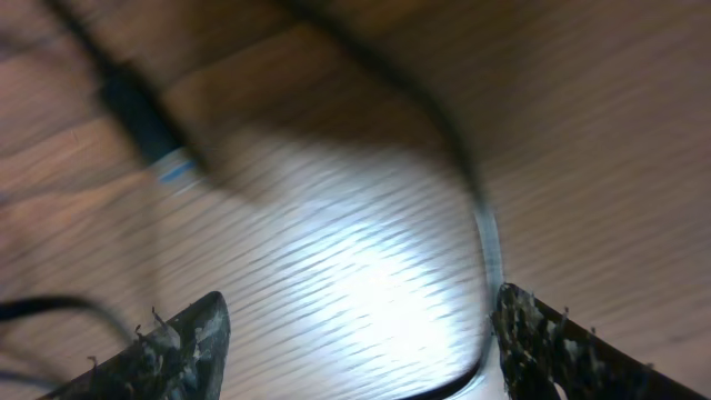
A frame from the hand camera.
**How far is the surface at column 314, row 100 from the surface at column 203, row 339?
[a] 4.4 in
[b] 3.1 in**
b

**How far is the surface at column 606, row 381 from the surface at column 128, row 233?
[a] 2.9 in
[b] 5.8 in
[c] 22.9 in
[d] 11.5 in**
b

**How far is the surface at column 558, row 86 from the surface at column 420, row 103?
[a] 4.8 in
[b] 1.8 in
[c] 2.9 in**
b

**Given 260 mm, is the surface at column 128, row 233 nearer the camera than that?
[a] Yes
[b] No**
a

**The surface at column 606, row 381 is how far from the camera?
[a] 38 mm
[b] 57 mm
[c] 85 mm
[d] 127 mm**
b

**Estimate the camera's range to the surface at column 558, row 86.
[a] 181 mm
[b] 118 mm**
b

